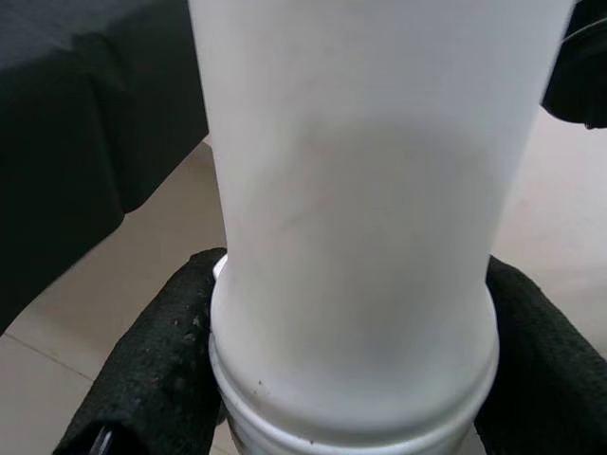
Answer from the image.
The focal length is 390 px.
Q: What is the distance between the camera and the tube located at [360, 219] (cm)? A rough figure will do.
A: It's roughly 6 centimetres from the lens.
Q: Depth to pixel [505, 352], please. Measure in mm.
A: 65 millimetres from the camera.
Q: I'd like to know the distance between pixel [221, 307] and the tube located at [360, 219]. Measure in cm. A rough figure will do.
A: I get 3 centimetres.
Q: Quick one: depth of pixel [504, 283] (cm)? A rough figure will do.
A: Somewhere near 7 centimetres.
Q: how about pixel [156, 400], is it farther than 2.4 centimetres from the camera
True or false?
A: true
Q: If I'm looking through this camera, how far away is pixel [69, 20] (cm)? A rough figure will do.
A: Depth: 14 centimetres.
